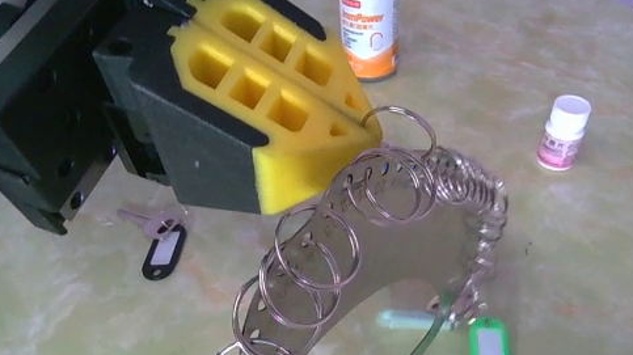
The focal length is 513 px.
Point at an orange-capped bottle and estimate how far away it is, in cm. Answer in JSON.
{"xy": [367, 10], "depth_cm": 42.7}
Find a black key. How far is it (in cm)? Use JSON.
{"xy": [162, 250], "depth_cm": 34.7}
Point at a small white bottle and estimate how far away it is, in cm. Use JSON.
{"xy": [565, 130], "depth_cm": 36.3}
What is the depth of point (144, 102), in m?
0.129
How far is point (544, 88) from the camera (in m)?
0.467
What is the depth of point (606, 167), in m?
0.392
